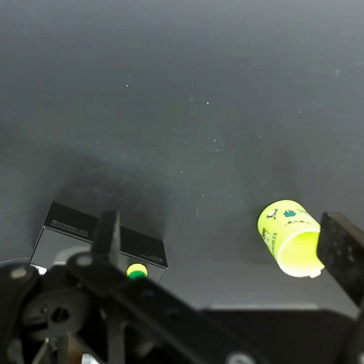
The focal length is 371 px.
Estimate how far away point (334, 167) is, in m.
0.61
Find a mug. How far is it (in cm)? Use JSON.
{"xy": [289, 237], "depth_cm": 54.0}
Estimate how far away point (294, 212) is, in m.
0.58
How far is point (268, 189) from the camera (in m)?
0.61
